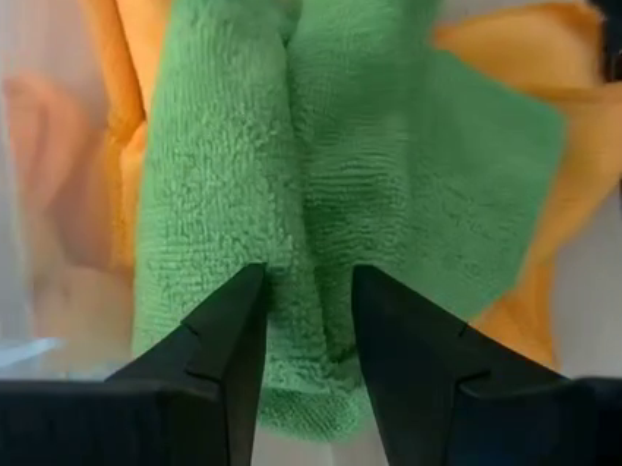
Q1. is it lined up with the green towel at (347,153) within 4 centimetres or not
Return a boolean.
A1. True

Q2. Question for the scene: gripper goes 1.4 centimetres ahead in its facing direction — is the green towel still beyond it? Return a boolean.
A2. True

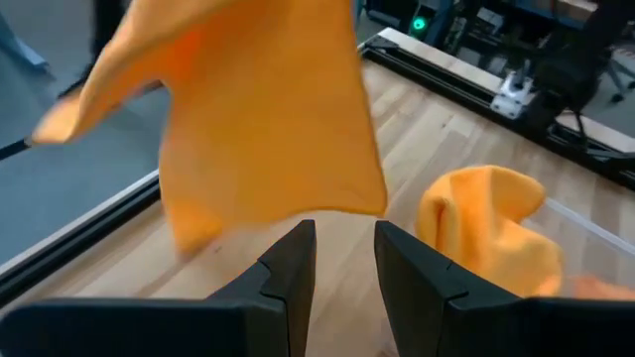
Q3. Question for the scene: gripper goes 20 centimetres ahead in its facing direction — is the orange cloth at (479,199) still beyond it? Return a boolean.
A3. False

